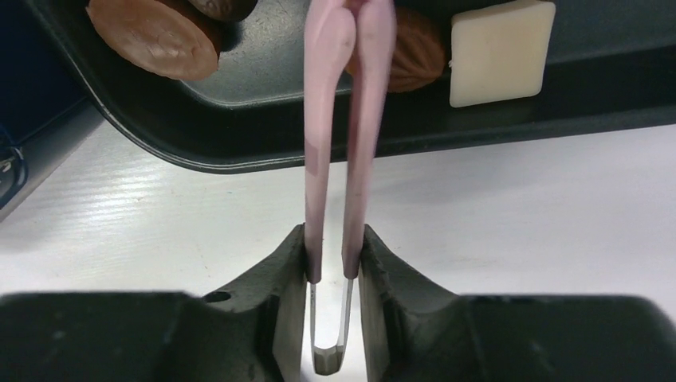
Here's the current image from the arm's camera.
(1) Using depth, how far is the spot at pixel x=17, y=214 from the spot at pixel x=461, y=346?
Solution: 24.4 centimetres.
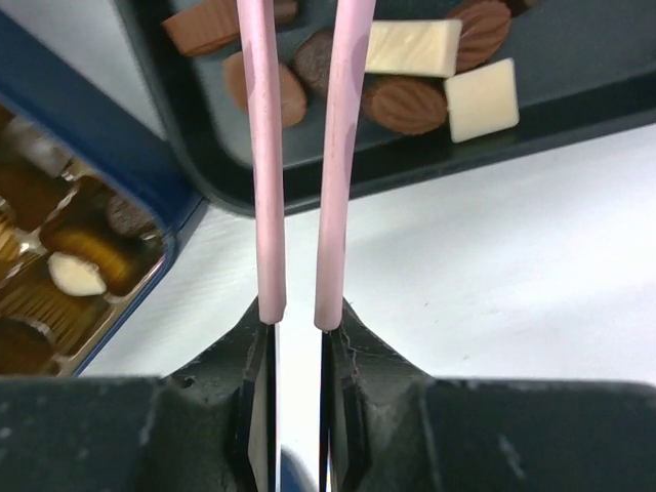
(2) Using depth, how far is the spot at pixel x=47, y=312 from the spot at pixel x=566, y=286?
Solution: 26.3 centimetres.
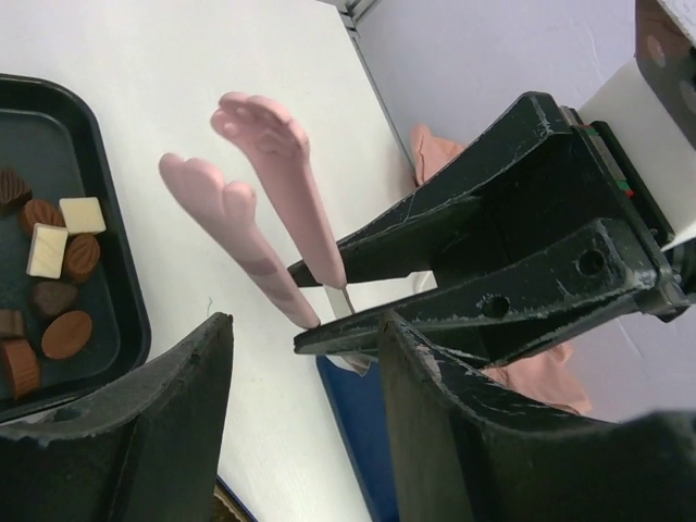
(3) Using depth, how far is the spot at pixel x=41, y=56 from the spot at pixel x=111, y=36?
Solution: 7.4 centimetres.
